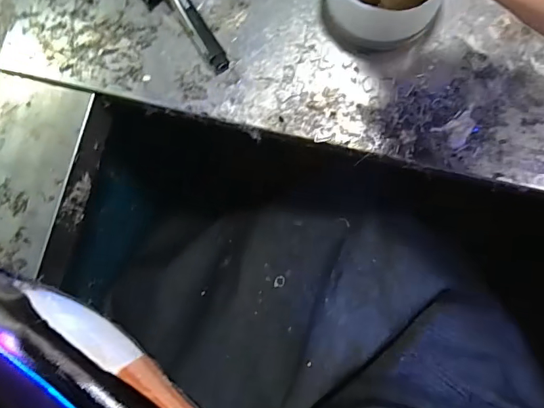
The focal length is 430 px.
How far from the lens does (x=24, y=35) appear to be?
39.0 cm

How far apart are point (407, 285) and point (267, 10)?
292 millimetres

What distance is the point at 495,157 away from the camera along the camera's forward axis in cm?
34.0

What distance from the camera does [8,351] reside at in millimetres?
210

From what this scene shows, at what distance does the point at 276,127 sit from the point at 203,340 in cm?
28.3

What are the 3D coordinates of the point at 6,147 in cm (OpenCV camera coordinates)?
(-23.8, -5.1, 38.8)

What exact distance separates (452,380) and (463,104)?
269mm

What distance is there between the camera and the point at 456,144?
343mm

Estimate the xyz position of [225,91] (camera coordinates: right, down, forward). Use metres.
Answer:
(-0.040, -0.096, 0.366)

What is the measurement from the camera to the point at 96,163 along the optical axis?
0.411 m

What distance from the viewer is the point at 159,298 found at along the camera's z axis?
56.9 cm

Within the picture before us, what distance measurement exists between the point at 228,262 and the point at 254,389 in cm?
15.2

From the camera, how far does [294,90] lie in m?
0.361

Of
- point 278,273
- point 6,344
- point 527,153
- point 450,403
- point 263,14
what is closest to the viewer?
point 6,344

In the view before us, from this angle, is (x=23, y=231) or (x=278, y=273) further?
(x=278, y=273)

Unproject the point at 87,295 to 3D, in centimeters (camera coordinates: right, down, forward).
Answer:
(-24.1, 11.9, 56.7)

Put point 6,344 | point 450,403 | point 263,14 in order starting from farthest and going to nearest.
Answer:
1. point 450,403
2. point 263,14
3. point 6,344

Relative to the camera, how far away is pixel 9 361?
0.206m

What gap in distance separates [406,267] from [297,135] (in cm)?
19.2

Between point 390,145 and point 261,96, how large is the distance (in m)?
0.115

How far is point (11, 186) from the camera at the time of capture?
0.382 m

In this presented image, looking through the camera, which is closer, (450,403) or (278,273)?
(450,403)
